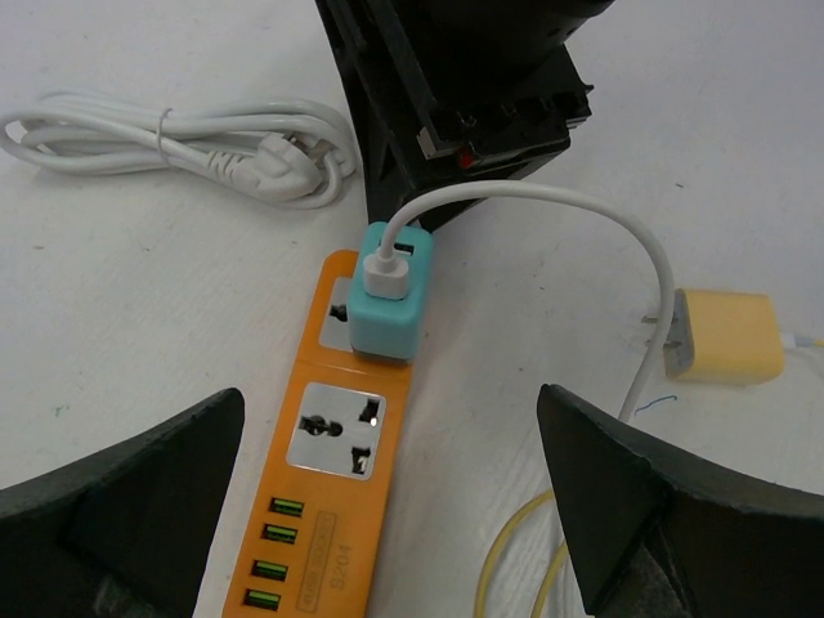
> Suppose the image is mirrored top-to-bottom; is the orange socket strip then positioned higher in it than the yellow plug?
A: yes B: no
A
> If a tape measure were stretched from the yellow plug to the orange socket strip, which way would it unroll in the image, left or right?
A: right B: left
B
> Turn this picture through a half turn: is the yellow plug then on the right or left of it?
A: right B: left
B
